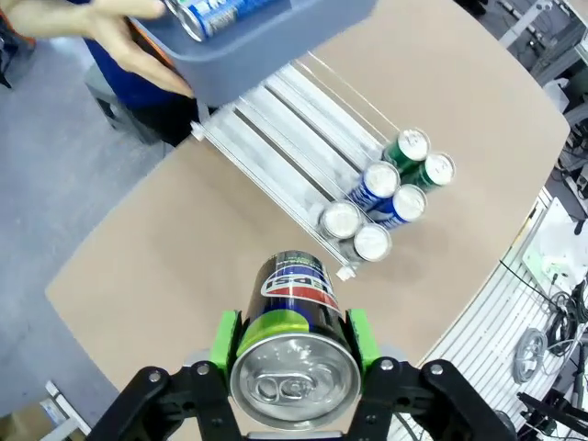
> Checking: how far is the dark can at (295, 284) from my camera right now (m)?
roughly 0.147 metres
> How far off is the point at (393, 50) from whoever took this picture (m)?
roughly 0.633 metres
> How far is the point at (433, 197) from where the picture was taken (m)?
roughly 0.592 metres
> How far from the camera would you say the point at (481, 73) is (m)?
roughly 0.648 metres
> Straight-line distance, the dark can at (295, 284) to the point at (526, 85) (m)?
roughly 0.882 metres
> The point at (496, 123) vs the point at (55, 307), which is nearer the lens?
the point at (55, 307)
